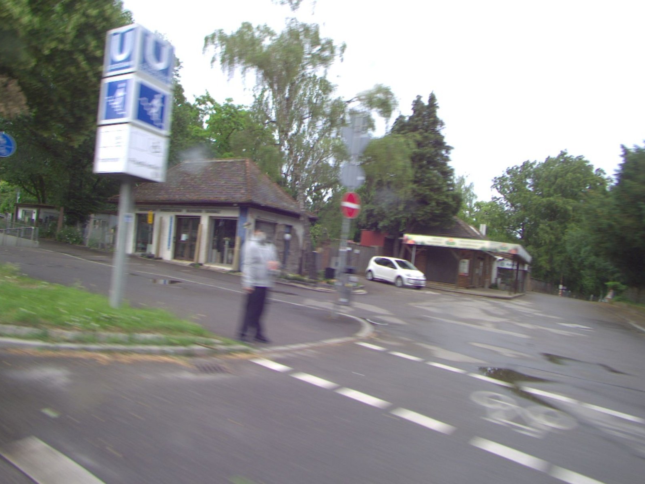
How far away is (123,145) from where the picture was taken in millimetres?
5794

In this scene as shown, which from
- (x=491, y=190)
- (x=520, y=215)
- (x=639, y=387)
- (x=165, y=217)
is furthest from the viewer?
(x=491, y=190)

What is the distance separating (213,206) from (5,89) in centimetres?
1234

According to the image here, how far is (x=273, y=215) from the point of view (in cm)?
2049

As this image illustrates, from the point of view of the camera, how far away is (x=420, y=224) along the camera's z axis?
27.9m

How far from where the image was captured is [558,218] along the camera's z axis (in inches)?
2247

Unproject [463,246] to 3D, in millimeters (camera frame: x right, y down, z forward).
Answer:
(8197, 263, 23287)

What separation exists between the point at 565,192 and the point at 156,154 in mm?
60516

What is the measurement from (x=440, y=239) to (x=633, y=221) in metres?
9.41

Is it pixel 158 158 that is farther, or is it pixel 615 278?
pixel 615 278

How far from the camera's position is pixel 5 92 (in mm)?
7667

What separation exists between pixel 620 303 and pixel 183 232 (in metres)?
34.3

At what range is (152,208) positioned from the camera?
22143 mm

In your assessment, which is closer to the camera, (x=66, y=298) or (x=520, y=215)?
(x=66, y=298)

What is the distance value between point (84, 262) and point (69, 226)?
1605 cm

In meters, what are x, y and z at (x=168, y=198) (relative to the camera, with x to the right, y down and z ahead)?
(-8.23, -2.24, 21.13)

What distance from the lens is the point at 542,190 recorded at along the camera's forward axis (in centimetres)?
5564

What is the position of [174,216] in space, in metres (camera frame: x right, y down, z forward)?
(-7.96, -1.28, 21.24)

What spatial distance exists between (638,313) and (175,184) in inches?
1160

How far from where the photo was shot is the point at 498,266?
3804 cm

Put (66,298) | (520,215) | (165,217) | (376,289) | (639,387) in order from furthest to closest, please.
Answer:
(520,215) > (165,217) > (376,289) > (639,387) > (66,298)

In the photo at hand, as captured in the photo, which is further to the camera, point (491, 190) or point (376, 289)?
point (491, 190)

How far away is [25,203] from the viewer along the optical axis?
4074 cm
